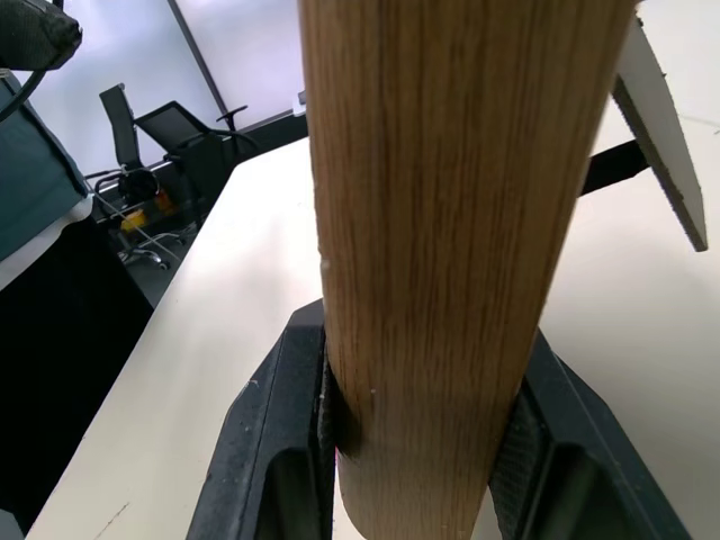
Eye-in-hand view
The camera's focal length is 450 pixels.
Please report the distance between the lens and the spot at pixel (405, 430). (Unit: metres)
0.066
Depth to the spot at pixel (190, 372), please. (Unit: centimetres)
25.4
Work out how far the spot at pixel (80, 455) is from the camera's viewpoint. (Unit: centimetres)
23.5
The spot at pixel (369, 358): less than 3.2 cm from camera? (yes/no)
No
